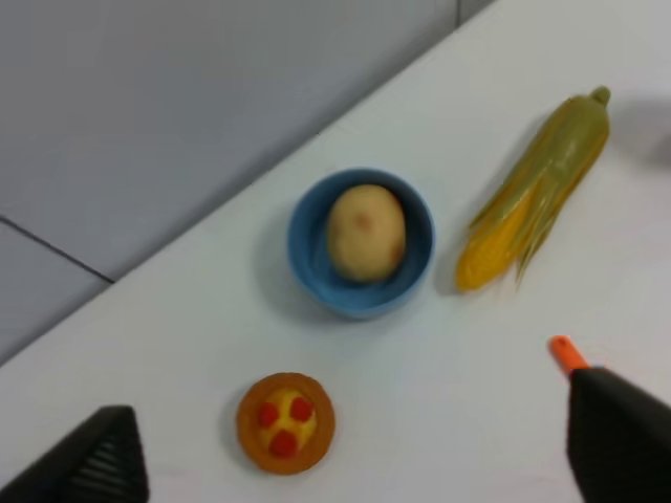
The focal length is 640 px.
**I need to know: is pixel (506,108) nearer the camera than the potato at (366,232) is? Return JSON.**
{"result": false}

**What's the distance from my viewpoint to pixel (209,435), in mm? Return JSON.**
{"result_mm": 486}

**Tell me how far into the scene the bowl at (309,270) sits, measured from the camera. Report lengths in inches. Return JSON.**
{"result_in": 20}

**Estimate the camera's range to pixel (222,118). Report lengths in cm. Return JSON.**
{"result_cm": 50}

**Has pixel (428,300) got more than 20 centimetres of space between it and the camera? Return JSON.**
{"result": true}

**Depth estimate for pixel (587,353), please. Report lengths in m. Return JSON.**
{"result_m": 0.47}

